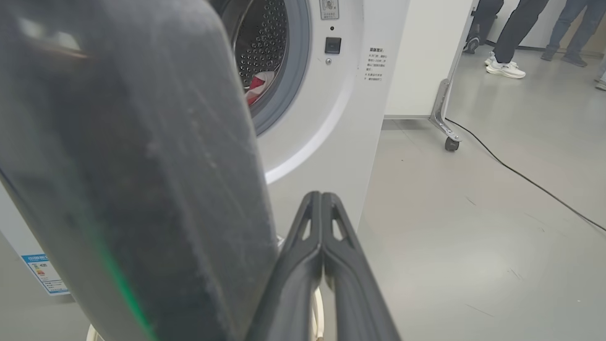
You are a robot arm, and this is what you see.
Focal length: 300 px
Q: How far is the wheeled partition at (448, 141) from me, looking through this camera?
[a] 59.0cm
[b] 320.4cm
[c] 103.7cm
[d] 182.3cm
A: [c]
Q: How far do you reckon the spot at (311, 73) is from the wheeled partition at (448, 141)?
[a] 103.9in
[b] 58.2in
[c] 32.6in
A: [c]
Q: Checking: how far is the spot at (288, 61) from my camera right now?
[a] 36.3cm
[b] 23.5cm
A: [a]
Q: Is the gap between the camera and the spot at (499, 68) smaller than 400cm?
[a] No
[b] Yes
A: [b]
